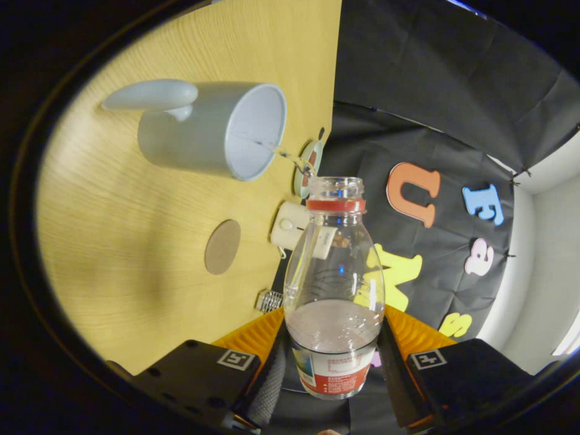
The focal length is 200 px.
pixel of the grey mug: (209, 130)
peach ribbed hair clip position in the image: not in frame
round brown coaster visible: true
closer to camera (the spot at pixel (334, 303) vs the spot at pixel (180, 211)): spot at pixel (334, 303)
